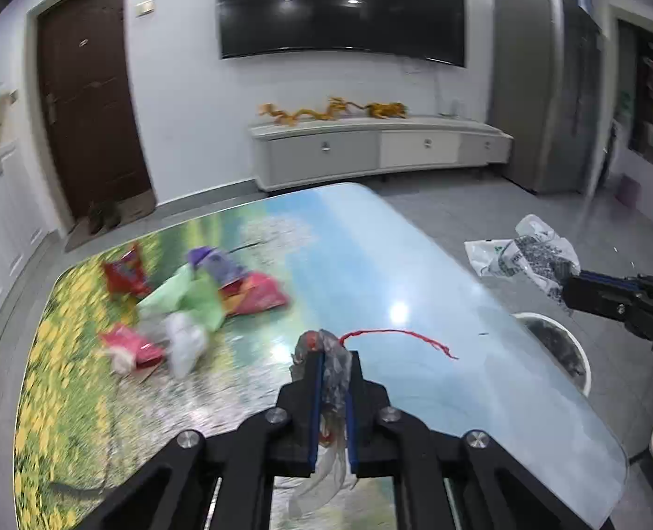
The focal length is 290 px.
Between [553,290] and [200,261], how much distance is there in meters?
0.280

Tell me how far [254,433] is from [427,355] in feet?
0.636

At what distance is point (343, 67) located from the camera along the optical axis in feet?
4.450

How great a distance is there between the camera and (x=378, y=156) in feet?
4.831

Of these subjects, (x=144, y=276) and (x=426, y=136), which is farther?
(x=426, y=136)

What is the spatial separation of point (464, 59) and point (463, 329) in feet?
6.801

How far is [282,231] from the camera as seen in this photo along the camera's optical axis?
389 millimetres

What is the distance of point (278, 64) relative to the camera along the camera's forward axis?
1.240 meters

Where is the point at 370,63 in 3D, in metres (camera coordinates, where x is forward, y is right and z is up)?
(1.385, 0.251, 1.207)

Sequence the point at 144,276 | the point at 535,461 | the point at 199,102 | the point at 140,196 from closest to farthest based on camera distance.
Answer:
the point at 535,461 → the point at 144,276 → the point at 199,102 → the point at 140,196

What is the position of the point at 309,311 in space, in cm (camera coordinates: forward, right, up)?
(27.3, -1.7, -4.4)

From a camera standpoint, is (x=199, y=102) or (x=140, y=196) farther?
(x=140, y=196)

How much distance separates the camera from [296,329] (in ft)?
0.840

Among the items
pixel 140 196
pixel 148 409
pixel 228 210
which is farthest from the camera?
pixel 140 196

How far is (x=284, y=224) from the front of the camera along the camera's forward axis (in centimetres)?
40.1

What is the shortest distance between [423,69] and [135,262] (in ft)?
6.438

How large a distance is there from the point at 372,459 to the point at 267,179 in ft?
4.540

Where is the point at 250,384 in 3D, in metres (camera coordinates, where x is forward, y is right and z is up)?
(0.211, -0.062, -0.095)

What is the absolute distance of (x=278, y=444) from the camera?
68mm

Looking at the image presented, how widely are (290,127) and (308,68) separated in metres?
0.422

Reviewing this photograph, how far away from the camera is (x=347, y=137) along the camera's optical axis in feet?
4.417

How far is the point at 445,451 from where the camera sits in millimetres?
61
